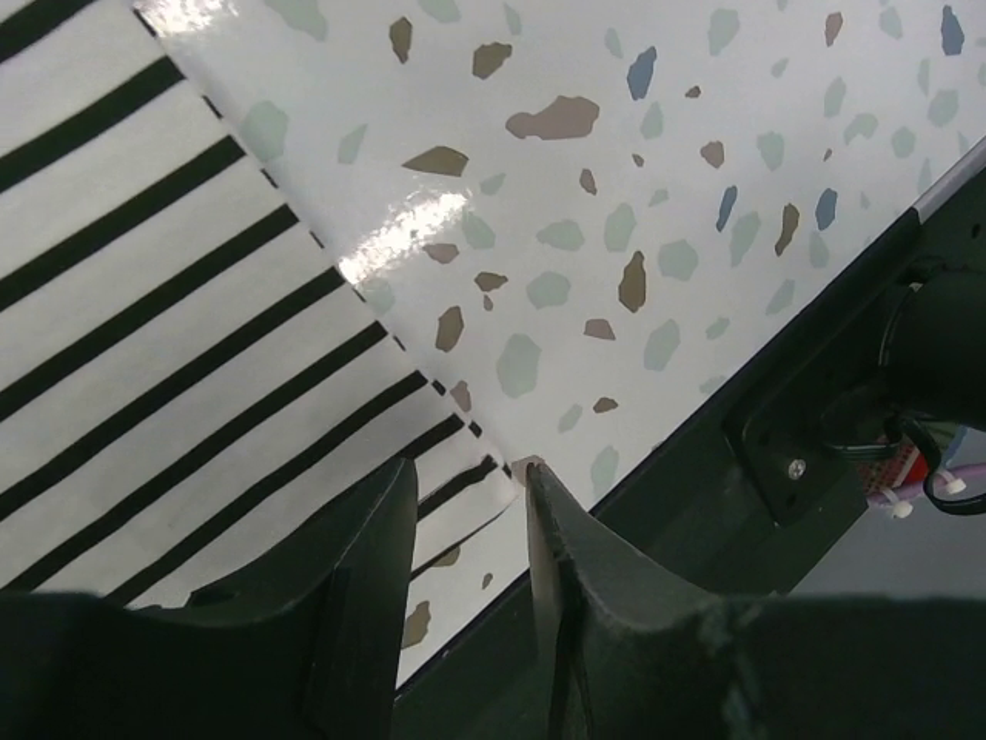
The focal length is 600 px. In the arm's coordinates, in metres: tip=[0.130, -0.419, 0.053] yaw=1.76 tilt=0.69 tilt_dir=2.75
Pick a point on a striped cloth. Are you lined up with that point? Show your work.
Striped cloth: pixel (201, 384)
Going straight down, the gripper lands at: (418, 421)
Gap right in the image ≈ -0.058 m
Gap up in the image ≈ 0.019 m
Image right, in the arm's axes = (cos(yaw), sin(yaw)) = (cos(1.76), sin(1.76)) = (-0.188, 0.982)
Image up, in the arm's axes = (-sin(yaw), cos(yaw)) = (-0.982, -0.188)
Move = gap right · image right + gap up · image up = -0.058 · (-0.188, 0.982) + 0.019 · (-0.982, -0.188) = (-0.008, -0.061) m
Target = tip + move = (0.130, -0.419) + (-0.008, -0.061) = (0.122, -0.480) m
Length of the move = √((-0.008)² + (-0.061)²) = 0.062 m
Lined up (within 0.02 m)? 0.062 ≥ 0.02, so no
